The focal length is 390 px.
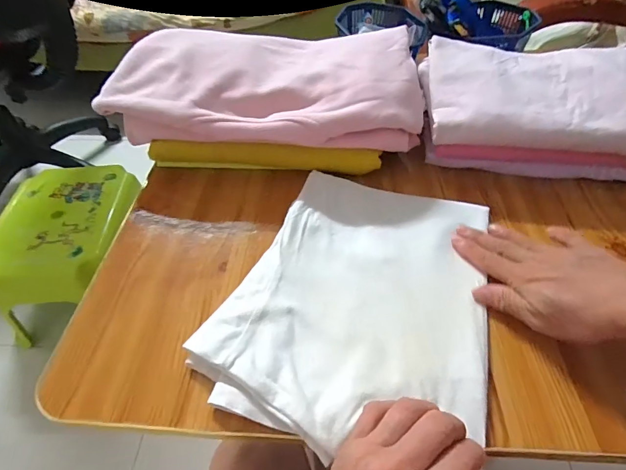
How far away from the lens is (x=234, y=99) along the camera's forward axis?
1.401 feet

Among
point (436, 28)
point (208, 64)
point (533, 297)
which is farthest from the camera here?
point (436, 28)

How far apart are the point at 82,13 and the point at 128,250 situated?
130.7 centimetres

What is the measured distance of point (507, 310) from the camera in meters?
0.317

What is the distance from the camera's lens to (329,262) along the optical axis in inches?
14.15

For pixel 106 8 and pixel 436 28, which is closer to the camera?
pixel 436 28

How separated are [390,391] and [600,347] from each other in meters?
0.171

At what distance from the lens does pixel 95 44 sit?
1.289 metres

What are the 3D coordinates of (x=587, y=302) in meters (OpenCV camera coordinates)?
(0.188, 0.046, 0.267)

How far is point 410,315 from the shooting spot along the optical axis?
327 mm

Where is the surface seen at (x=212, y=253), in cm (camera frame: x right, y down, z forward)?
(-9.8, 1.8, 38.3)

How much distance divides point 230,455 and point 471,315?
295mm

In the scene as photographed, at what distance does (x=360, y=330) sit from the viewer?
317 mm

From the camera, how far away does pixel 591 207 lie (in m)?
0.415

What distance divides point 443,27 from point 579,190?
29.5 centimetres

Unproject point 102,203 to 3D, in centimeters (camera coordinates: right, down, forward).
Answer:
(-45.9, -6.9, 85.0)

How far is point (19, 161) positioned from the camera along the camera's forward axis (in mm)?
1154

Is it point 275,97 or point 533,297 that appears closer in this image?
point 533,297

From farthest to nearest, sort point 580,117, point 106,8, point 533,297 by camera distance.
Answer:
point 106,8 → point 580,117 → point 533,297

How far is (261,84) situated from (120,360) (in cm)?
31.4

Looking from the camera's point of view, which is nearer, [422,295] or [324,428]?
[324,428]

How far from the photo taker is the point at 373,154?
17.15 inches

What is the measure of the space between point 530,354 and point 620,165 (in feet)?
0.811
